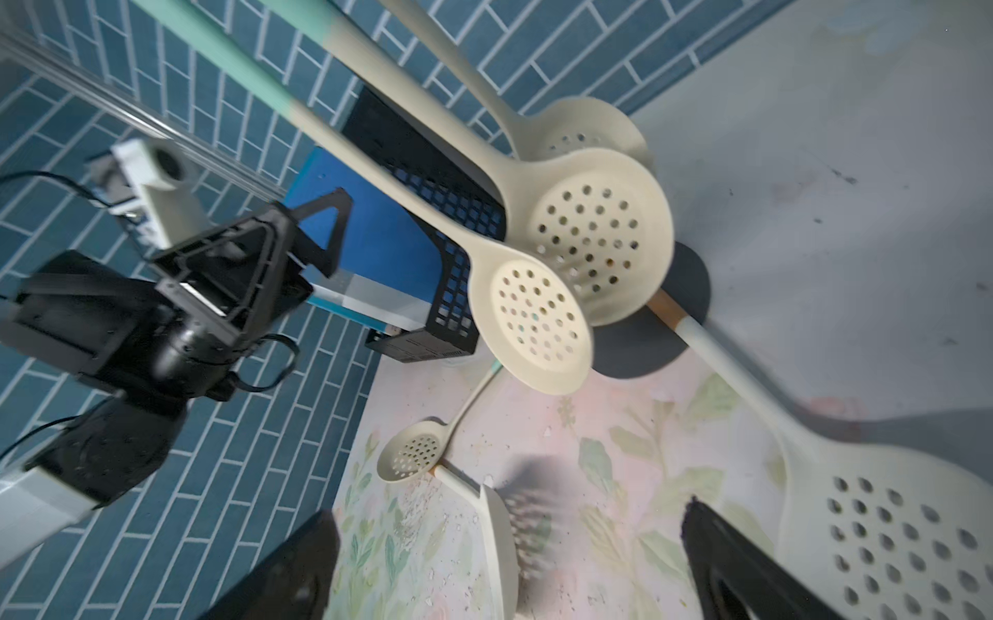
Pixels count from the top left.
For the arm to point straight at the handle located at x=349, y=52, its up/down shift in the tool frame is 12.0 centimeters up.
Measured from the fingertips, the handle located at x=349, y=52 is 19.4 centimeters away.
